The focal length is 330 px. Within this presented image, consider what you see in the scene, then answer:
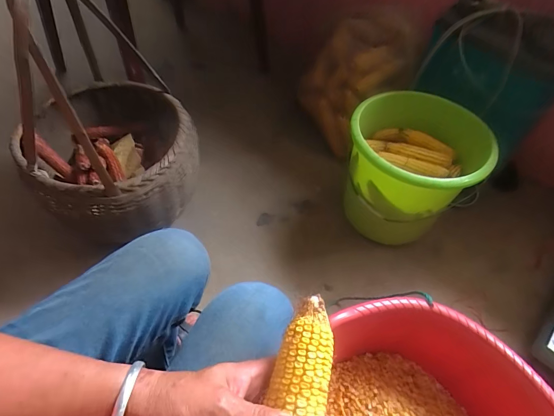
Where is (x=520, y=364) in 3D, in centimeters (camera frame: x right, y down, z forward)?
(37.3, 24.0, 51.0)

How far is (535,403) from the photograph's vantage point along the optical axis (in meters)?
0.497

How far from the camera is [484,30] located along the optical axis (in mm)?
866

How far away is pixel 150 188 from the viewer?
0.704 m

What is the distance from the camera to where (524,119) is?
3.231 feet

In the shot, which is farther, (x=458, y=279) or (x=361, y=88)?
(x=361, y=88)

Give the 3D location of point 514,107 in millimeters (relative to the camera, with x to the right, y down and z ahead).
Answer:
(696, -295, 971)

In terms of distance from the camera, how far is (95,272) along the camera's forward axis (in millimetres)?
393

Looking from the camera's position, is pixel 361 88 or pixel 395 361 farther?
pixel 361 88

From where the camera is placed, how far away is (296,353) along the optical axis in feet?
0.900

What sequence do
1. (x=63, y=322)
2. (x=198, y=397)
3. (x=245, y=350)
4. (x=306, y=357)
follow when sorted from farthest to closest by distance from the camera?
(x=63, y=322) > (x=245, y=350) > (x=306, y=357) > (x=198, y=397)

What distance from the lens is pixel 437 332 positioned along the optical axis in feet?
1.858

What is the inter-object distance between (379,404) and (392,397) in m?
0.026

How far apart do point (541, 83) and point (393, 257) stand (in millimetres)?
629

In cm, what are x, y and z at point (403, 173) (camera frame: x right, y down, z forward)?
(27.5, -7.6, 72.4)

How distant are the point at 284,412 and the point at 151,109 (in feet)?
2.796

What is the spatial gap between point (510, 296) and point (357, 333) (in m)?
0.551

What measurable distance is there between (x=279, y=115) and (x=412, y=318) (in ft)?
3.461

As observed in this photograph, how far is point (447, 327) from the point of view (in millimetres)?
551

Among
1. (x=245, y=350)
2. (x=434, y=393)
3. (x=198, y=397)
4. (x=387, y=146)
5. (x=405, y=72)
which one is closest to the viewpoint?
(x=198, y=397)

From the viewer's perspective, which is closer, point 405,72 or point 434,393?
point 434,393

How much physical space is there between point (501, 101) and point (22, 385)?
119.2cm

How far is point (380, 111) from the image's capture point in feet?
3.000
